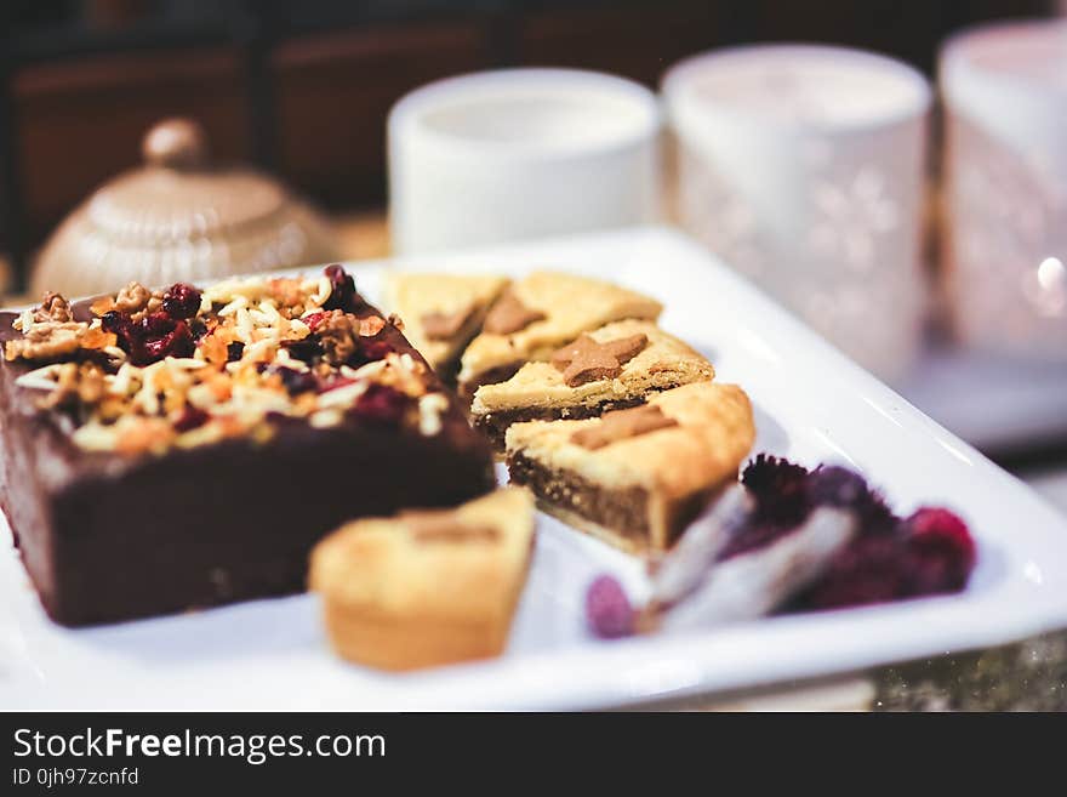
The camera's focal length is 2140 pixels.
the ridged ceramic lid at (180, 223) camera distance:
25 inches
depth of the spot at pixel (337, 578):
18 inches
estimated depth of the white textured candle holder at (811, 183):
25 inches
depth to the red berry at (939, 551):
19 inches
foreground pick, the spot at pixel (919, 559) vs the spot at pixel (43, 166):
the spot at pixel (919, 559)
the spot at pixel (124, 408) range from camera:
19 inches
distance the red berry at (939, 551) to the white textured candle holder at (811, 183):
8 inches
